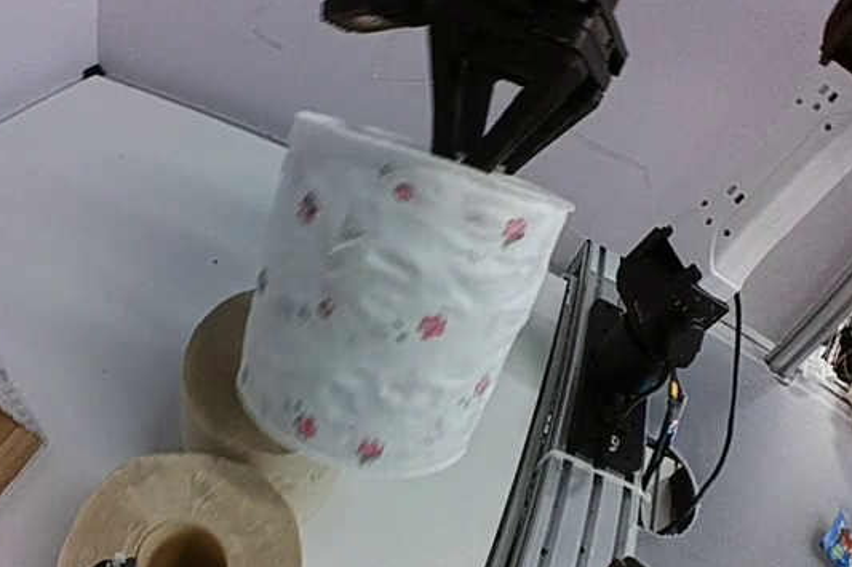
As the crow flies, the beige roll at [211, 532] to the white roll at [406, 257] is 14.9 cm.
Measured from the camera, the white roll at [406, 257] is 17.0 cm away.
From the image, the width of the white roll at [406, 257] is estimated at 9.5 cm.
